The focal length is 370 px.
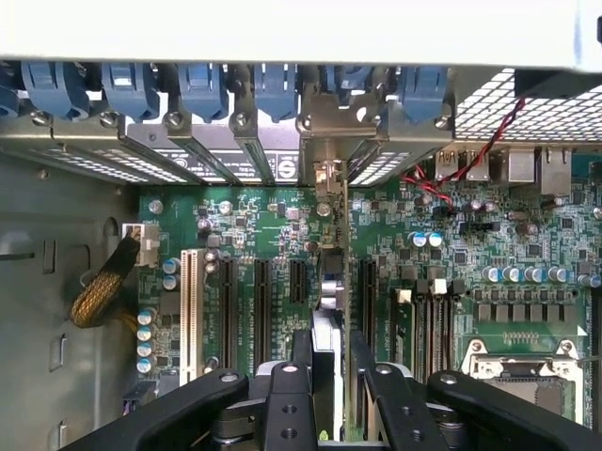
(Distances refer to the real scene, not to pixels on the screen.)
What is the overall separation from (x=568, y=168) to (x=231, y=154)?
6.96 inches

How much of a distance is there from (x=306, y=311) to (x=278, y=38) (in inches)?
6.86

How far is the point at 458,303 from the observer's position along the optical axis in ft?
0.730

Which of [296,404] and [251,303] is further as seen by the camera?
[251,303]

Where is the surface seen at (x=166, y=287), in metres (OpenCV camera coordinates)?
(-0.078, 0.033, 0.215)

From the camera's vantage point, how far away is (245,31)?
0.070m

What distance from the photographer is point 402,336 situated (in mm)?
220

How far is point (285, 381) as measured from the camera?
0.099 metres

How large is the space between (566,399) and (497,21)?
24.1 cm

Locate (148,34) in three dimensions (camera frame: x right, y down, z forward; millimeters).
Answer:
(-29, -37, 69)

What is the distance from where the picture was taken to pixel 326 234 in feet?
0.729

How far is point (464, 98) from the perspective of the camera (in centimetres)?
12.0

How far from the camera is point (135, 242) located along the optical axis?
0.179 m

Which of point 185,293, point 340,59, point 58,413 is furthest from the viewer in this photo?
point 185,293

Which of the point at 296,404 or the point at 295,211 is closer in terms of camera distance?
the point at 296,404

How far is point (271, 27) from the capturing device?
2.76 inches

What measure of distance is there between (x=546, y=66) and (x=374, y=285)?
0.517 feet

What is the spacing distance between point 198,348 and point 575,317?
0.226 m

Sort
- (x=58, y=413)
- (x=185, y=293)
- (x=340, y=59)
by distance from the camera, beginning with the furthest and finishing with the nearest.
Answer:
(x=185, y=293) > (x=58, y=413) > (x=340, y=59)

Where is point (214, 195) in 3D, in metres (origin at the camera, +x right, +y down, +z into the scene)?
(-0.051, -0.020, 0.222)

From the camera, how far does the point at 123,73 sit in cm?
9.7

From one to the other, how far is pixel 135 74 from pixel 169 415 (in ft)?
0.283

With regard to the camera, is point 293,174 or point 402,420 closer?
point 402,420
